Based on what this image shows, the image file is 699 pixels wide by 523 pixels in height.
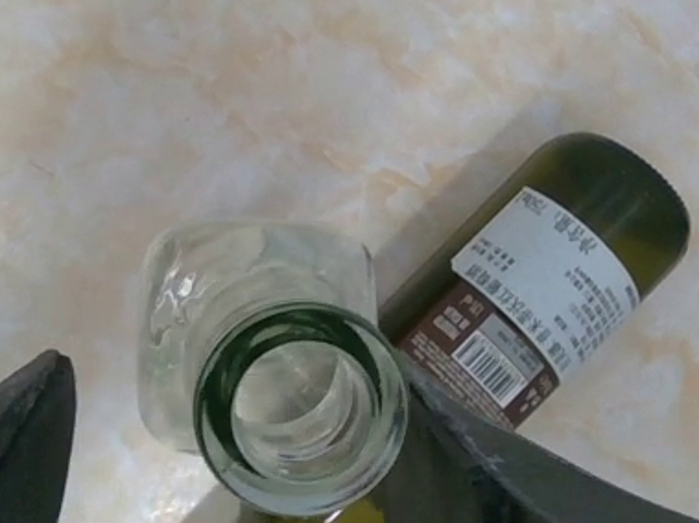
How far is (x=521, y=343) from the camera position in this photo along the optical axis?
31.3 cm

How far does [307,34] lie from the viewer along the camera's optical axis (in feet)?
1.201

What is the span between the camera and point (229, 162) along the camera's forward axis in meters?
0.361

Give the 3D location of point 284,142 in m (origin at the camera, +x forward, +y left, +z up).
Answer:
(0.366, 0.031, 0.055)

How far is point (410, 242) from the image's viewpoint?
1.245 feet

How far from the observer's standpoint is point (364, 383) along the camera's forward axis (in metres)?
0.110

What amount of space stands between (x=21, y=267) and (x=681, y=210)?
276mm

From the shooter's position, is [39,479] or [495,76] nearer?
[39,479]

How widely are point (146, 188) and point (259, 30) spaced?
89 millimetres

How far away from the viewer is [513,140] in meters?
0.389

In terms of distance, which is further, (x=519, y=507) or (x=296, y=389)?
(x=296, y=389)

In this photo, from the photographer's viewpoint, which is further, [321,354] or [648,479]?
[648,479]

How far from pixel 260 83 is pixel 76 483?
201 mm

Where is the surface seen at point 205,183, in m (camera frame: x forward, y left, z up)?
(0.359, 0.066, 0.036)

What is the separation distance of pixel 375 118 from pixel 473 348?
0.123m

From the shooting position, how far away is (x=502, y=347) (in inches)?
12.28

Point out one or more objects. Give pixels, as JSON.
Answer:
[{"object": "leaning clear glass bottle", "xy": [299, 402]}]

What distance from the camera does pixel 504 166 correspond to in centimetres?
38.8
